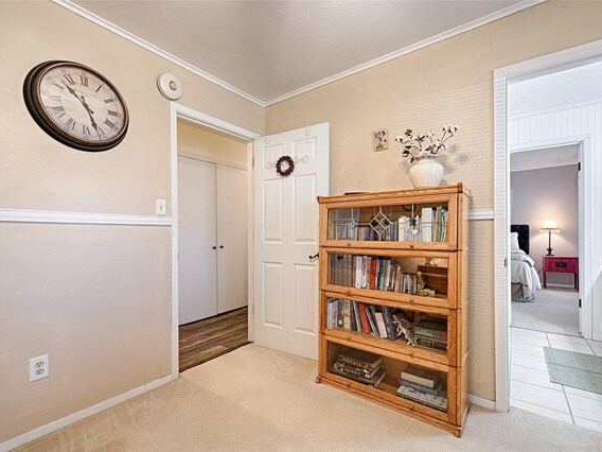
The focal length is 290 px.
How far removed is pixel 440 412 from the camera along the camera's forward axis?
68.5 inches

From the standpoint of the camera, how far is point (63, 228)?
1.76m

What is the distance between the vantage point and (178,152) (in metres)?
3.59

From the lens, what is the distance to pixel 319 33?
2.02 meters

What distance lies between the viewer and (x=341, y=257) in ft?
7.36

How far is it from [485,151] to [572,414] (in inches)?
68.6

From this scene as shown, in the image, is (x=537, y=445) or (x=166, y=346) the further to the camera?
(x=166, y=346)

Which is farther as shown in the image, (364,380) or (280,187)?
(280,187)

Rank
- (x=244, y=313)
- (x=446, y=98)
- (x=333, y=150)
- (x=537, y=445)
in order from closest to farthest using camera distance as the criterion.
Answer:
1. (x=537, y=445)
2. (x=446, y=98)
3. (x=333, y=150)
4. (x=244, y=313)

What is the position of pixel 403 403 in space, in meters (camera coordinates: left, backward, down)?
(-0.65, -1.86, 1.13)

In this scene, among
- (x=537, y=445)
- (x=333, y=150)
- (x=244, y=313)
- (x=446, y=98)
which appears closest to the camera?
(x=537, y=445)

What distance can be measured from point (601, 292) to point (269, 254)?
346 cm

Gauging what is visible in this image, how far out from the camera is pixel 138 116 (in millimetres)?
2107

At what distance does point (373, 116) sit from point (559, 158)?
4731mm

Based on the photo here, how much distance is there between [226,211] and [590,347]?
172 inches

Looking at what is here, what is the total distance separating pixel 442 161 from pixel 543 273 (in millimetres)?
5781

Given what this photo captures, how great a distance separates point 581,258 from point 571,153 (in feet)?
7.86

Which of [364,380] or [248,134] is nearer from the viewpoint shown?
[364,380]

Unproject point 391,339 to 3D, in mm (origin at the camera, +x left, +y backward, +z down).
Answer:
(-623, -2015, 777)

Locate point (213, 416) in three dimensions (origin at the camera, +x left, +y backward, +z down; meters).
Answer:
(0.54, -1.83, 1.18)

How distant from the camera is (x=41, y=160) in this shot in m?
1.69

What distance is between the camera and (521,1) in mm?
1758

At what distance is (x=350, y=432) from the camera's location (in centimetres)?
168
